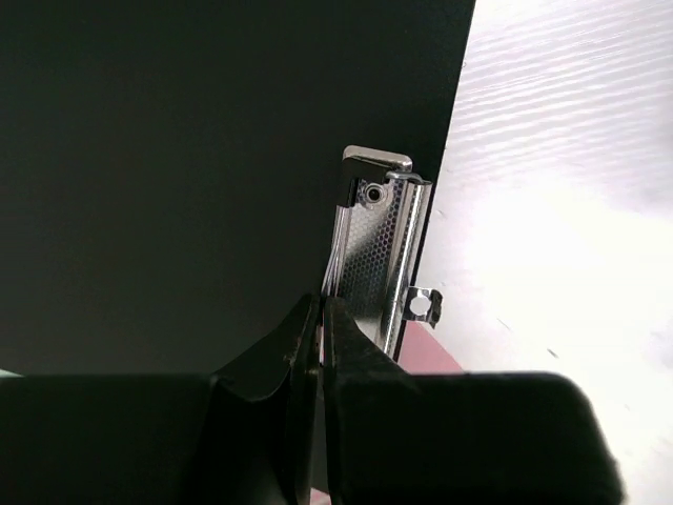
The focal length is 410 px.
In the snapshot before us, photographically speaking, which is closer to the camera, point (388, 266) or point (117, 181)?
point (388, 266)

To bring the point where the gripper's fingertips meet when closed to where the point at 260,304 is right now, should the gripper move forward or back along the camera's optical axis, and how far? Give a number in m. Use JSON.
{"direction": "forward", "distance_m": 0.043}

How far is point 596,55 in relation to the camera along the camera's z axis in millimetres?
143

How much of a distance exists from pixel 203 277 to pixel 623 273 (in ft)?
0.609

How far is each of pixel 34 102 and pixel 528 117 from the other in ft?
0.671

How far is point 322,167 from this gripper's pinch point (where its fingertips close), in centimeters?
5.0

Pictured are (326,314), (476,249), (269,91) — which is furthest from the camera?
(476,249)

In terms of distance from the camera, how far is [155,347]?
0.224m

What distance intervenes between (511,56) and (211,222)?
0.134 m

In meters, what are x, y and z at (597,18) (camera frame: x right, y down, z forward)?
(0.088, -0.081, 0.138)

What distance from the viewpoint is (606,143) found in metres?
0.154

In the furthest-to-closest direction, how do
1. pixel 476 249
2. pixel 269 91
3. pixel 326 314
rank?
pixel 476 249, pixel 269 91, pixel 326 314

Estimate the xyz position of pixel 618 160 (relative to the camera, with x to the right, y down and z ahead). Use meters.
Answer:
(0.107, -0.037, 0.156)

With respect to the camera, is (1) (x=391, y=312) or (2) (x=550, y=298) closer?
(1) (x=391, y=312)

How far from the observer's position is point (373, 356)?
0.088 m

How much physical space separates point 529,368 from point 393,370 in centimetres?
15.0

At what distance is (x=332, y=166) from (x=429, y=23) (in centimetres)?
5.8

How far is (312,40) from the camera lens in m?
0.146

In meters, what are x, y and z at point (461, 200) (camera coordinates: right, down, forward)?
(0.050, -0.024, 0.170)

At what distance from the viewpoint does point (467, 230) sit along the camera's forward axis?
6.88 inches

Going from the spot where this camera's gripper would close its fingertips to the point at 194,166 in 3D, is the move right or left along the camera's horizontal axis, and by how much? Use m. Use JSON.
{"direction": "left", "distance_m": 0.055}

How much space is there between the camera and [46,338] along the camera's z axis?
9.16 inches

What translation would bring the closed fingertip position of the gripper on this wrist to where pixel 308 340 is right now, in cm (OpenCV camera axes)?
(-0.2, 0.5, -4.5)

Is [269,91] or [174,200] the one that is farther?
[174,200]

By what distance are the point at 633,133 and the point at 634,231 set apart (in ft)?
0.132

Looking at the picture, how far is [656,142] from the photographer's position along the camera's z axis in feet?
0.496

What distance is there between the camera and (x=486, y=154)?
16.1 centimetres
